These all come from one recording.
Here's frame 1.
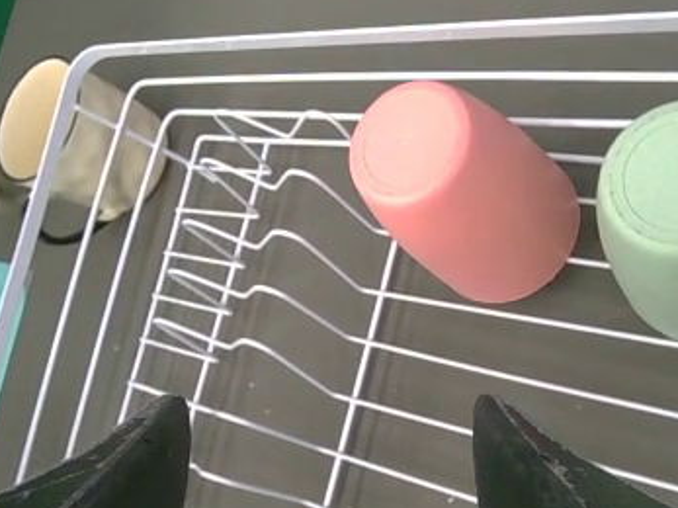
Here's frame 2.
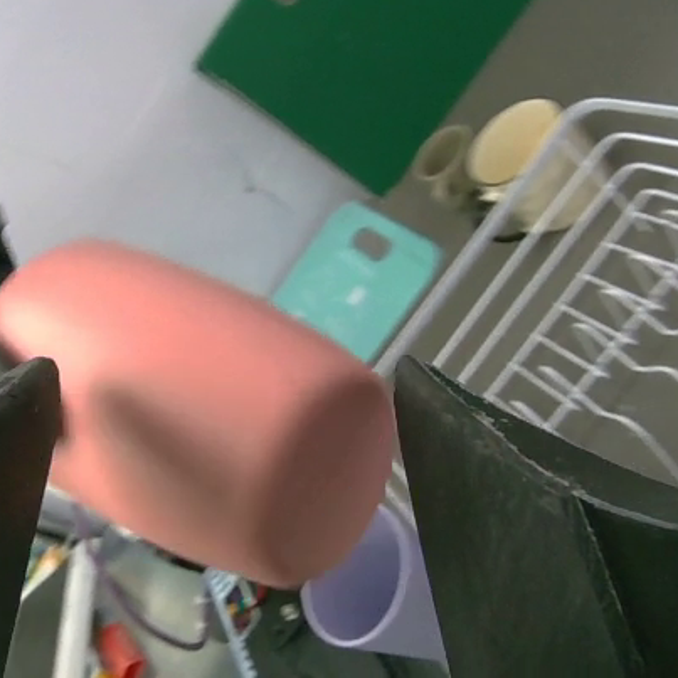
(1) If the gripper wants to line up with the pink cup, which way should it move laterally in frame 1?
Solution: right
